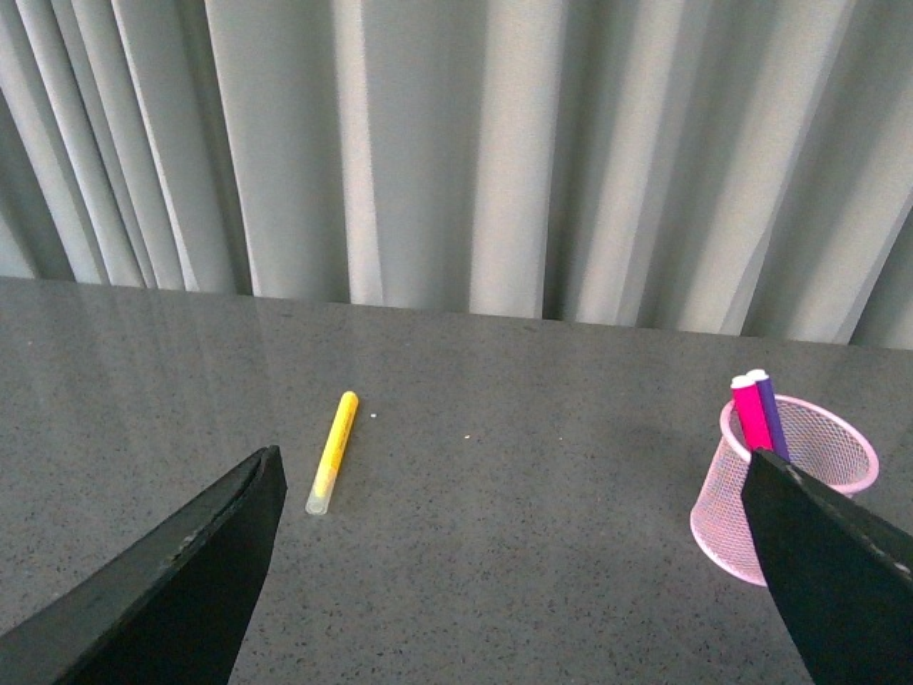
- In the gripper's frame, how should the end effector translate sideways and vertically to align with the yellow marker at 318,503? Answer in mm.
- Move the gripper 109 mm to the left and 233 mm down.
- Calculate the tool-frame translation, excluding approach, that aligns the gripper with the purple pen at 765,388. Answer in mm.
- The in-plane displacement from the gripper axis to the purple pen at 765,388 amounts to 185 mm to the right and 129 mm down.
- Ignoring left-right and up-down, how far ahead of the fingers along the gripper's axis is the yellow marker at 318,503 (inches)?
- 9 in ahead.
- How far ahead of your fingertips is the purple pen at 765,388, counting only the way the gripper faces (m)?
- It's 0.22 m.
